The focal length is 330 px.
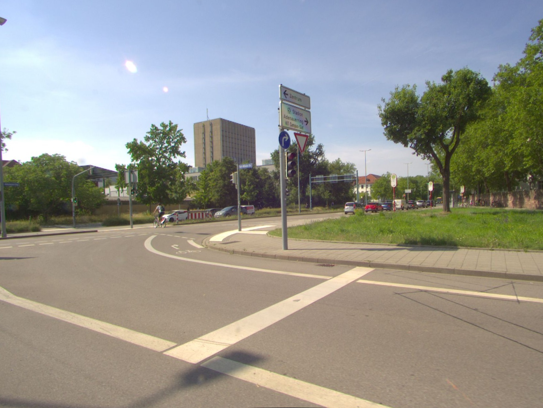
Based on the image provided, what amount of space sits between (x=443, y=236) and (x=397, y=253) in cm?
307

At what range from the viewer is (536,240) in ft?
31.9

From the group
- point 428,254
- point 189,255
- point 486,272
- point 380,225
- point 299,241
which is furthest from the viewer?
point 380,225

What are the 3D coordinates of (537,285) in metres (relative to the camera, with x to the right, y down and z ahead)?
(5.22, 1.53, 6.27)

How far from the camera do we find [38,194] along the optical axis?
37.7 meters

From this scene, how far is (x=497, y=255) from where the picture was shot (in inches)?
343

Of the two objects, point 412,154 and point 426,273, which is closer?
point 426,273

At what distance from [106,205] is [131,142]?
1243 centimetres

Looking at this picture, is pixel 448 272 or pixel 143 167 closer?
pixel 448 272

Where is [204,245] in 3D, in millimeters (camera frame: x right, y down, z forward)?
(-2778, 1650, 13939)

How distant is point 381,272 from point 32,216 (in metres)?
44.4

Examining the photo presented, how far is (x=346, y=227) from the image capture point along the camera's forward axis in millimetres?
16407

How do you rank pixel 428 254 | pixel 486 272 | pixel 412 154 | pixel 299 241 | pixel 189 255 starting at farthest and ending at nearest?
pixel 412 154, pixel 299 241, pixel 189 255, pixel 428 254, pixel 486 272

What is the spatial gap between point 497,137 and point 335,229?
31245mm

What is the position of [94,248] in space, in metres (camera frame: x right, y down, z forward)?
(-6.86, 1.68, 13.30)

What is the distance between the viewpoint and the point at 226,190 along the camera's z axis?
67.4 meters

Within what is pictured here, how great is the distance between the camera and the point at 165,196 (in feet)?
169

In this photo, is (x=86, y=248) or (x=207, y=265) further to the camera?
(x=86, y=248)

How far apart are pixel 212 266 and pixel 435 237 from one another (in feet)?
25.5

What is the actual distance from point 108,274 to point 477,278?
8516 mm

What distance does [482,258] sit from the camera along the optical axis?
8.50m

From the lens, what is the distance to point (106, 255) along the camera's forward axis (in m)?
11.5

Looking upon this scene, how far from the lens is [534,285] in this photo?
6293 millimetres
